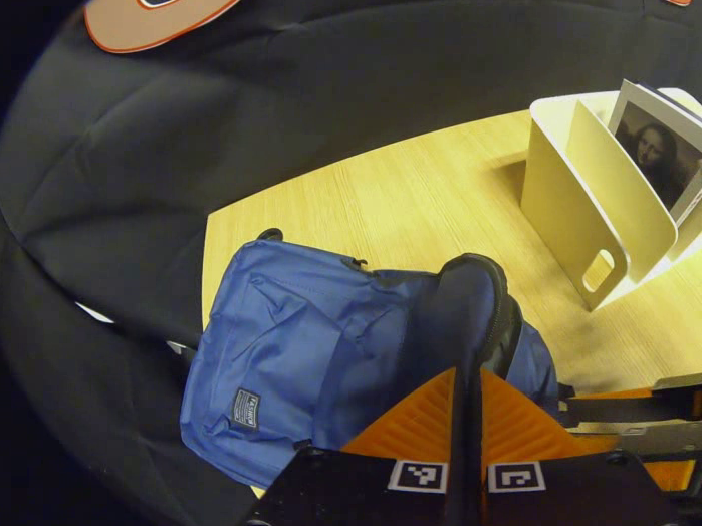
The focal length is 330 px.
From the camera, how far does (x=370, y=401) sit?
11.00 inches

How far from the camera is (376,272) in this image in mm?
365

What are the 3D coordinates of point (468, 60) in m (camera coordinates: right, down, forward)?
(0.160, -0.377, 0.397)

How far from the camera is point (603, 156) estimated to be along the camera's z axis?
0.278m

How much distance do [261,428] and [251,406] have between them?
0.089 ft

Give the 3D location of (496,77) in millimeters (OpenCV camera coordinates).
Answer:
(231, -380, 436)

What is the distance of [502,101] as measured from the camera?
1.633 ft

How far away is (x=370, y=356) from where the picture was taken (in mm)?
308

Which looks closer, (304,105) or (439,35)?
(439,35)

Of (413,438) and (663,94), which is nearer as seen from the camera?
(413,438)

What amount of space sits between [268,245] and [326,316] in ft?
0.410

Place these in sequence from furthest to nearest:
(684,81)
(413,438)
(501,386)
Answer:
(684,81) > (501,386) > (413,438)

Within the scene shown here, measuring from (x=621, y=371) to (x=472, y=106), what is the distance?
0.570 m

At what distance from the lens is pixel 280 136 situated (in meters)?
0.507

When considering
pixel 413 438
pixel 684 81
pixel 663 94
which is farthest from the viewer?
pixel 684 81

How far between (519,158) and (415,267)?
0.301m

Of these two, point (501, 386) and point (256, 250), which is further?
point (256, 250)

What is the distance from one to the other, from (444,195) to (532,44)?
0.353 meters

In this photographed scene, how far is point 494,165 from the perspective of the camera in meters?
0.487

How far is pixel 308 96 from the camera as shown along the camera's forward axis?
17.26 inches

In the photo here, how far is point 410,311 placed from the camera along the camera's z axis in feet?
1.063

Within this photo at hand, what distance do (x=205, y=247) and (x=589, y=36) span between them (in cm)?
86.8

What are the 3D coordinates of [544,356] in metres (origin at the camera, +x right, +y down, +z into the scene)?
(0.194, 0.118, 0.276)
